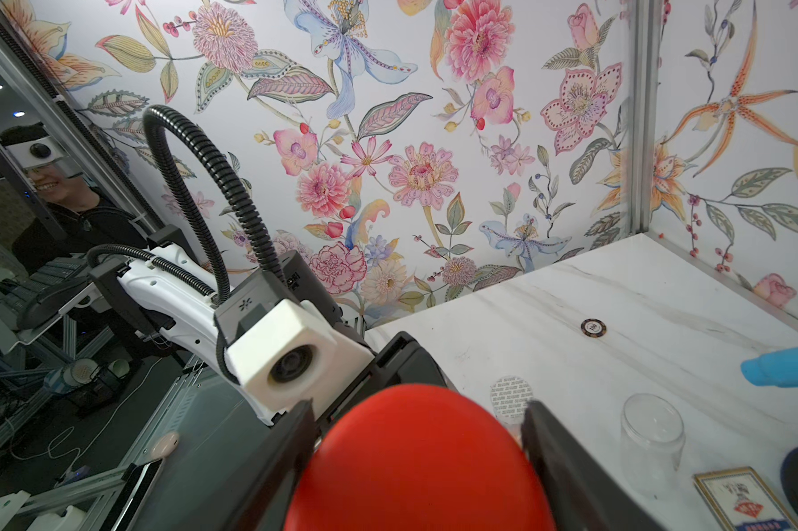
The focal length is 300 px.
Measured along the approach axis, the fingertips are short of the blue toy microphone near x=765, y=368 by 6 inches.
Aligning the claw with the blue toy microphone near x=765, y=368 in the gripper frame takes 13 inches to the right and 6 inches down.
